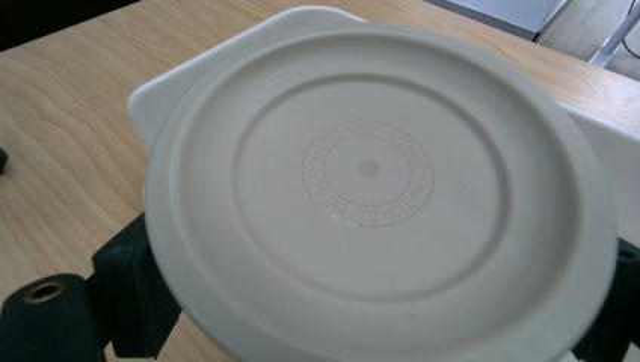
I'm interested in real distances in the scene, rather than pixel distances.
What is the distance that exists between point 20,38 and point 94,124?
0.28 meters

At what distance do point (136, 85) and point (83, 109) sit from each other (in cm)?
4.6

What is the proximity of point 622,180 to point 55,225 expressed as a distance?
30.6 centimetres

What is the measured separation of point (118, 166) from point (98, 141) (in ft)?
0.11

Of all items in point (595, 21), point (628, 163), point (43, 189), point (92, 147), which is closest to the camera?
point (628, 163)

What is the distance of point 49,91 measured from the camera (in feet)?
0.93

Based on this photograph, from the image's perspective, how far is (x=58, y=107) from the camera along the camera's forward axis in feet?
0.88

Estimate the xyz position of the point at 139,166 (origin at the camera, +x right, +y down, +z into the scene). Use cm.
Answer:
(-12.9, -1.0, 23.5)

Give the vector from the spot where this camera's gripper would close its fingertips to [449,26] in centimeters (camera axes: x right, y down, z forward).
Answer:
(13.3, -17.5, 24.4)

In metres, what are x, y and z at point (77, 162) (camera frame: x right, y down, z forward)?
(-0.175, -0.013, 0.236)

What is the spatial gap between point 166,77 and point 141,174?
0.11 meters

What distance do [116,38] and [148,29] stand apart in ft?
0.11

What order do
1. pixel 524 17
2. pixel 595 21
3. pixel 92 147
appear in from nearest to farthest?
pixel 92 147 < pixel 524 17 < pixel 595 21

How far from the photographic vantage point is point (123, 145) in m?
0.25

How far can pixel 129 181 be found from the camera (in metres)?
0.23

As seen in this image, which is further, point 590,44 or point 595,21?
point 595,21

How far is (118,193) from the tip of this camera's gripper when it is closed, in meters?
0.18

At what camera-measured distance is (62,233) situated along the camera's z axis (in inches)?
7.94

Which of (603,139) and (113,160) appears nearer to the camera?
(603,139)

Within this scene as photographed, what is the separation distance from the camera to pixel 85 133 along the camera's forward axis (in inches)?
9.96

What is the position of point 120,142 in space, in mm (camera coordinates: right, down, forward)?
(-151, -29, 248)

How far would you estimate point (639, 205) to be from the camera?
141mm

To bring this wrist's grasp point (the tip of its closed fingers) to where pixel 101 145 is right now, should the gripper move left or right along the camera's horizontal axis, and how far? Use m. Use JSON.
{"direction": "left", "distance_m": 0.173}

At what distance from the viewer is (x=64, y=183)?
0.22m

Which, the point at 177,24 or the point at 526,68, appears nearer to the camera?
the point at 526,68

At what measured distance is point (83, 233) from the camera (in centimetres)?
20.2
